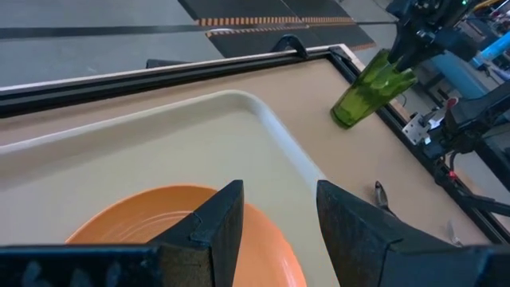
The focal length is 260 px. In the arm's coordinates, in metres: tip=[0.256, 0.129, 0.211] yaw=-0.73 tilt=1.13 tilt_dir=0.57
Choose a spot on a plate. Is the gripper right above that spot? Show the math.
Plate: pixel (144, 214)
Spot straight below the gripper: below the picture
Gap right in the picture ≈ -0.038 m
Gap up in the picture ≈ 0.064 m
Picture right, in the arm's axes = (cos(yaw), sin(yaw)) = (cos(-0.73), sin(-0.73)) = (0.745, -0.667)
Picture up, in the arm's axes = (-sin(yaw), cos(yaw)) = (0.667, 0.745)
Move = gap right × picture right + gap up × picture up = -0.038 × (0.745, -0.667) + 0.064 × (0.667, 0.745) = (0.014, 0.073) m
Goal = tip + move = (0.256, 0.129) + (0.014, 0.073) = (0.270, 0.202) m
Length of the move = √(0.014² + 0.073²) = 0.074 m
Lined up (within 0.02 m)? 0.074 ≥ 0.02, so no
